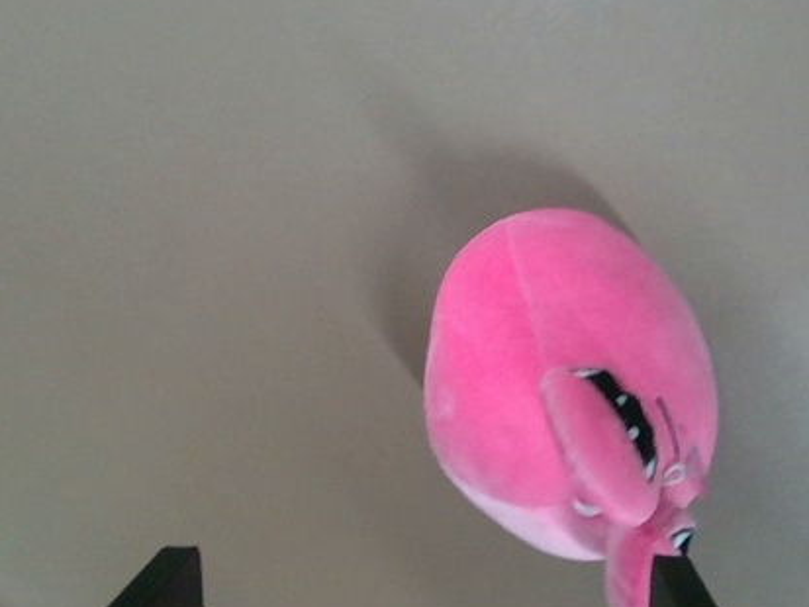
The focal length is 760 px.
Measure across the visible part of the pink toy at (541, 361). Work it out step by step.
True span ≈ 16.1 cm
Opposite edges: (445, 275), (694, 498)
Span in the image = √((694 - 445)² + (498 - 275)²) = 334 px
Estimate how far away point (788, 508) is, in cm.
47.1
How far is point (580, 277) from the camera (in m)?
0.351
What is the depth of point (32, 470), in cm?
54.1
